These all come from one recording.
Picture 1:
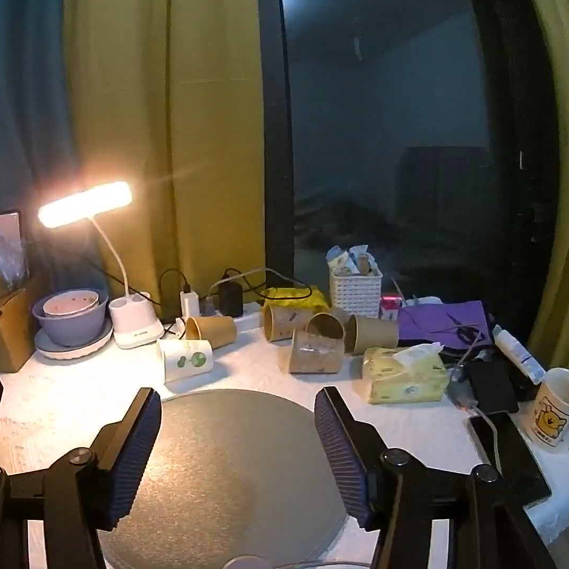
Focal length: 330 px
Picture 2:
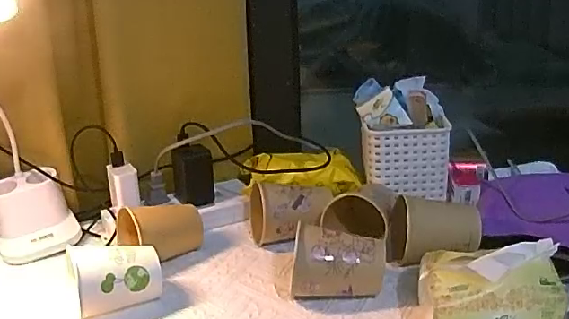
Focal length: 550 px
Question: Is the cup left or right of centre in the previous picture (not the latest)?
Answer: Left

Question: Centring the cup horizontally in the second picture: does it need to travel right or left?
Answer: Right

